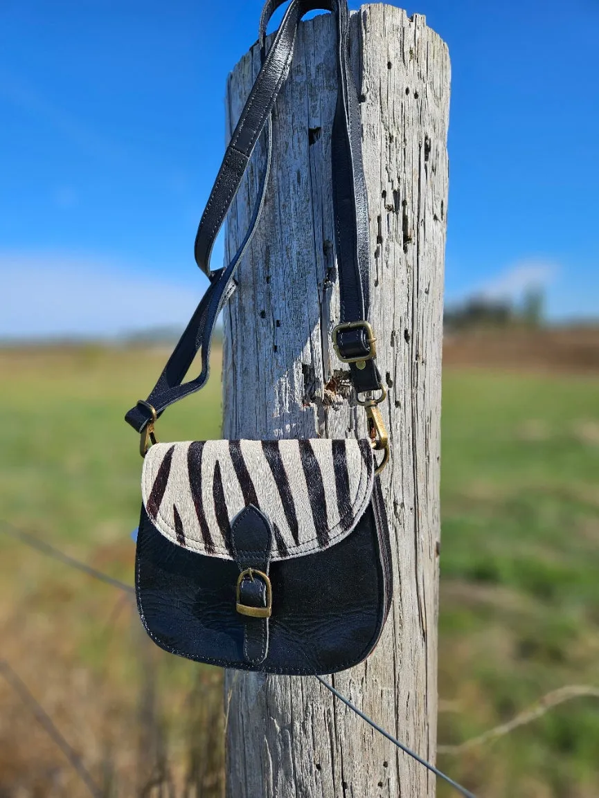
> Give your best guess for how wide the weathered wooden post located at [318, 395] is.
The weathered wooden post located at [318, 395]: about 18.0 centimetres.
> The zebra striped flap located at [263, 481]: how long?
Estimated 17.7 centimetres.
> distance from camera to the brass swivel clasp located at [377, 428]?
It's 53.7 centimetres away.
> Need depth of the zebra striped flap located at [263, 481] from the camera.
Somewhere near 54.2 centimetres.
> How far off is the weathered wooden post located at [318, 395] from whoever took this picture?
It's about 58.4 centimetres away.
